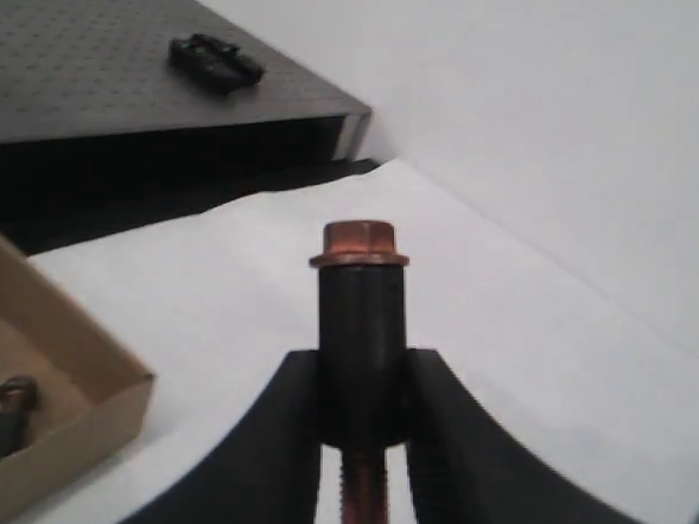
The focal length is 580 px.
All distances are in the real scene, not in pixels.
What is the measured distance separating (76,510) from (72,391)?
0.070 meters

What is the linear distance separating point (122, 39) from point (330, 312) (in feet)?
2.020

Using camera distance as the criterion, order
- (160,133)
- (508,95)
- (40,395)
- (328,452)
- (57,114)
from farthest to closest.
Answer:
(508,95)
(160,133)
(57,114)
(328,452)
(40,395)

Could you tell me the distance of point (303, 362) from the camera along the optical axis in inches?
4.27

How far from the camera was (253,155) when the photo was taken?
0.622 m

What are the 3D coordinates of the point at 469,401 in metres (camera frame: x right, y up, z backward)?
(0.019, -0.022, -0.094)

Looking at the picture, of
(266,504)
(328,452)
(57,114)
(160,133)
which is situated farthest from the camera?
(160,133)

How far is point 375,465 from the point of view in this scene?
11.2 cm

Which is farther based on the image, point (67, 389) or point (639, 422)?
point (639, 422)

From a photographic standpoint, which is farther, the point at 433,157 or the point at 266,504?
the point at 433,157

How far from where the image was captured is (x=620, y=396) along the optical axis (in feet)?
1.807

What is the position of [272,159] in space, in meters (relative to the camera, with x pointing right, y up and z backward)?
(-0.087, 0.115, -0.653)

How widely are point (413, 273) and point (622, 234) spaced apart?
0.865 ft

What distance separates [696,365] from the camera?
666 mm

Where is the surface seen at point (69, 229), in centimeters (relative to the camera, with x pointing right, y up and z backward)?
(-20.7, 2.5, -43.8)

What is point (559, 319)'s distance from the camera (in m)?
0.623

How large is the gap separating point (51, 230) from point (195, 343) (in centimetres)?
14.1

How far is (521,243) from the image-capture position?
745mm

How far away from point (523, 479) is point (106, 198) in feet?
1.572

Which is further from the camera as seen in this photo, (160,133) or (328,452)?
(160,133)

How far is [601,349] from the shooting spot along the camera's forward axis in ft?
2.001

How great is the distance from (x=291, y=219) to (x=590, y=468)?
0.329 m

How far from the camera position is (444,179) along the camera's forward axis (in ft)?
2.472
